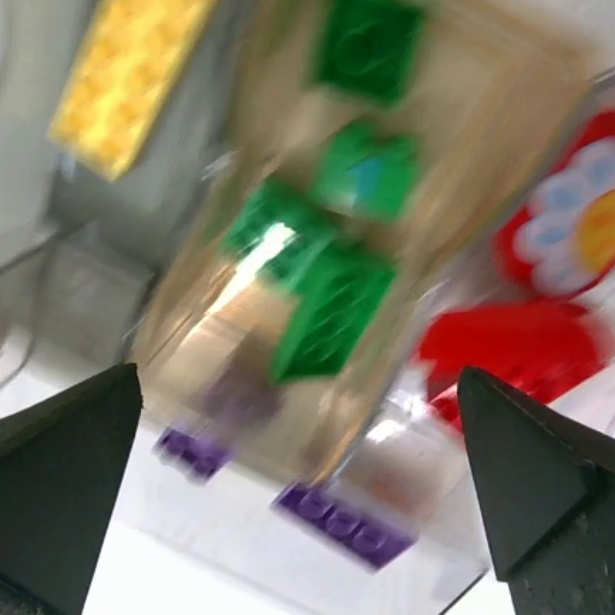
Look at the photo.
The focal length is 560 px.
Answer with one object name: which is farther from the gripper's fingertips, the green brick near (370, 34) or the yellow lego near (153, 12)?
yellow lego

Answer left or right: which side of the hand is the purple lego near (377, 543) on in the photo?
right

Say whether the green brick near (370, 34) appears up or down from the purple lego near (377, 543) in the image.
up

If a person carried the green brick near (370, 34) to the purple lego near (377, 543), would they be moving it farther from the camera or closer to the camera?
farther

